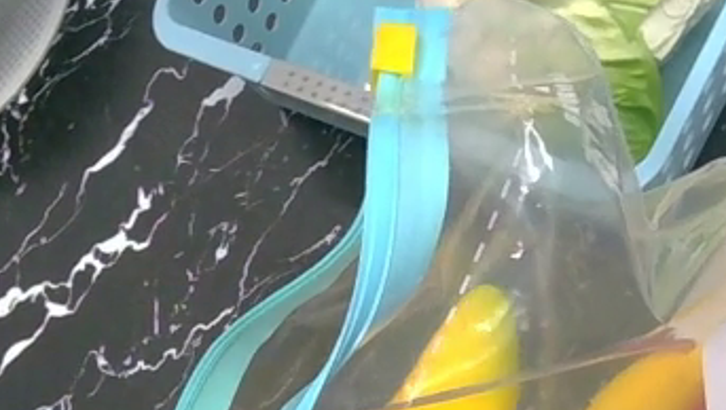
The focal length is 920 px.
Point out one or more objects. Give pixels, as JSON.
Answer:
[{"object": "clear zip-top bag", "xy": [585, 212]}]

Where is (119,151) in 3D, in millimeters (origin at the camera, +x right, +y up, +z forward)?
(-126, 28, 475)

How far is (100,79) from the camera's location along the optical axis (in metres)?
0.50

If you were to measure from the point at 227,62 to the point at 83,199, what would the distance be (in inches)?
6.42

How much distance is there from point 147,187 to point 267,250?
0.267 feet

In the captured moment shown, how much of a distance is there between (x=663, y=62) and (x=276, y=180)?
0.18 meters

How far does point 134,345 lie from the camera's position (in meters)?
0.43

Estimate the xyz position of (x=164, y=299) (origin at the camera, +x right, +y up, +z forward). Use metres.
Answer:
(-0.096, -0.045, 0.434)

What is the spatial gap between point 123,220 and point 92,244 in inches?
0.85

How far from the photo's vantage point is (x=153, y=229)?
0.45 m

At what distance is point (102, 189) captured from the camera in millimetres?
471

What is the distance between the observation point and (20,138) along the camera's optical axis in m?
0.51

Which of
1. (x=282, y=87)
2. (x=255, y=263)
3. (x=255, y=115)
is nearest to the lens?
(x=282, y=87)

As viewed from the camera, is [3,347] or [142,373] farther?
[3,347]

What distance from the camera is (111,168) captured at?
47.3 centimetres

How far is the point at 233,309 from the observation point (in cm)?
41.5

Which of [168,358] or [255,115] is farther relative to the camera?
[255,115]

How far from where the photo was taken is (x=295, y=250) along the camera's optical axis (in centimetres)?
41.4
